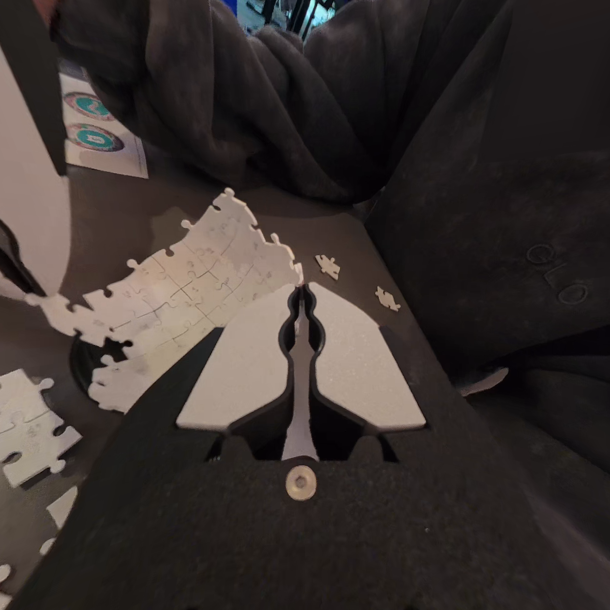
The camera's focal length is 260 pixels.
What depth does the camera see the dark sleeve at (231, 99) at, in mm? Maybe 237mm.
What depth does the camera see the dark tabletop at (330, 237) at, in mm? Maybe 368mm.
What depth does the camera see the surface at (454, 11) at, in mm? Maybe 265mm.
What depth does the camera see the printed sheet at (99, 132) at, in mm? Maybe 262mm.
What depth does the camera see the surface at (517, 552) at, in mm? Maybe 44mm.
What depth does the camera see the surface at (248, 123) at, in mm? Maybe 265mm.
